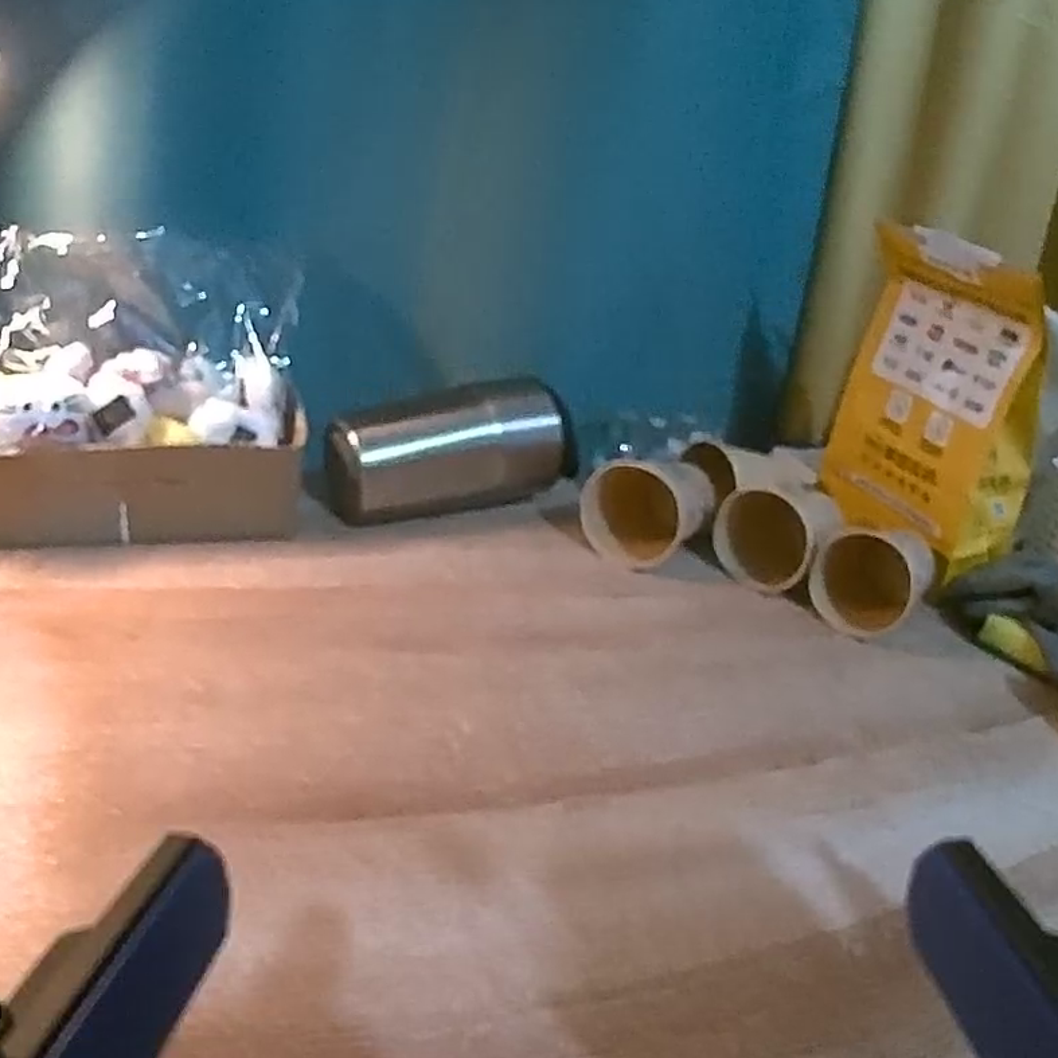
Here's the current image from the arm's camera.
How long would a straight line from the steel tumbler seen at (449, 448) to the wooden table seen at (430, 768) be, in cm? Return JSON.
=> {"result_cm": 24.8}
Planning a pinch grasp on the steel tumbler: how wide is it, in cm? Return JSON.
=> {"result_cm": 8.2}
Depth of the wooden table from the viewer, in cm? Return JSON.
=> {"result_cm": 35.0}
